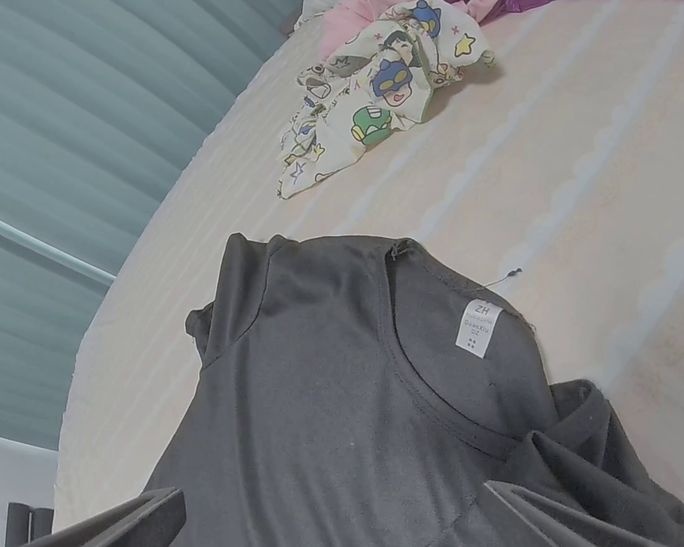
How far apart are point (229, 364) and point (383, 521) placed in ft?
0.700

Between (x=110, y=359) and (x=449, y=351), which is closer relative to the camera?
(x=449, y=351)

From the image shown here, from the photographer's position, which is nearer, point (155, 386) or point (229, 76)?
point (155, 386)

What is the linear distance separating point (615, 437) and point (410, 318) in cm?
13.6

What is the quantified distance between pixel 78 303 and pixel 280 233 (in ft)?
5.400

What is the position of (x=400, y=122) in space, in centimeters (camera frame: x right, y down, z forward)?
(6.0, -15.5, 32.2)

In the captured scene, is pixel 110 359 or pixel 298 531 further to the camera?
pixel 110 359

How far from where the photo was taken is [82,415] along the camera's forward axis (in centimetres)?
69.3

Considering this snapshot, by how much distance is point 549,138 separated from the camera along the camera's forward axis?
0.692ft

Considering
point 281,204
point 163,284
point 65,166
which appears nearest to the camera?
point 281,204

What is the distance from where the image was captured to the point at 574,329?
14.6cm

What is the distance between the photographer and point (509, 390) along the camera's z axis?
0.145 metres

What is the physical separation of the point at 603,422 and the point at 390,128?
314 millimetres

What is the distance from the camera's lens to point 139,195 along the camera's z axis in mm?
1350

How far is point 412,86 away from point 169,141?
4.553 ft

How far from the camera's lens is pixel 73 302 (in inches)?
53.46

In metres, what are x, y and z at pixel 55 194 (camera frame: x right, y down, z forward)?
(-1.265, -0.410, 1.142)

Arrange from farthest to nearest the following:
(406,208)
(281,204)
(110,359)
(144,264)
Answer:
(144,264) → (110,359) → (281,204) → (406,208)

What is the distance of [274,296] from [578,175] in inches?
10.23

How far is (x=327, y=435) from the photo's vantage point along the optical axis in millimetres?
202

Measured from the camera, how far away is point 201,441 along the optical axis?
0.278 m

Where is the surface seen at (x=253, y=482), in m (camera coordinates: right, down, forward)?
(-0.069, 0.162, 0.213)

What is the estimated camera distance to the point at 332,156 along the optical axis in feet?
1.155
